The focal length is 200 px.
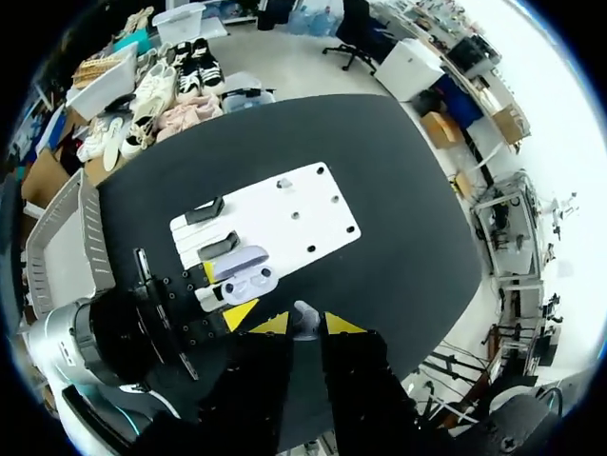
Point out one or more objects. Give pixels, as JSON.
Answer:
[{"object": "small white earbud", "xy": [303, 312]}]

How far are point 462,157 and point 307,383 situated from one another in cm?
280.1

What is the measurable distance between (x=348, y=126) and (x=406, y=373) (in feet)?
1.958

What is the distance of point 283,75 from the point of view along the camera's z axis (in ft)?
4.652

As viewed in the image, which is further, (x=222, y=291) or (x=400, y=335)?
(x=400, y=335)

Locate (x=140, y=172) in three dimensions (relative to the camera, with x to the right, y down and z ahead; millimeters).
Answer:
(-323, -114, 290)

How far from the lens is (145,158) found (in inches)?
11.72

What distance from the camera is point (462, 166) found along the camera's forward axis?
70.11 inches

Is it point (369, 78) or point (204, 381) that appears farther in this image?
point (369, 78)

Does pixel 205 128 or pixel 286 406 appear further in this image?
pixel 205 128

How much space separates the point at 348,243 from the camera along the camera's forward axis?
354mm

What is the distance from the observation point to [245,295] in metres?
0.153

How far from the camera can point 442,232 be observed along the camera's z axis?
1.400 feet

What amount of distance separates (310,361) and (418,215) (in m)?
0.384

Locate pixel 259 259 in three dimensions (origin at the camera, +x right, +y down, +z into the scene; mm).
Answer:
(-35, 24, 153)

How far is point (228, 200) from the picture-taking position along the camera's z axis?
0.313m

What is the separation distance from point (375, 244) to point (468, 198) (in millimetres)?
2127

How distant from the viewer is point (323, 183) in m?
0.359
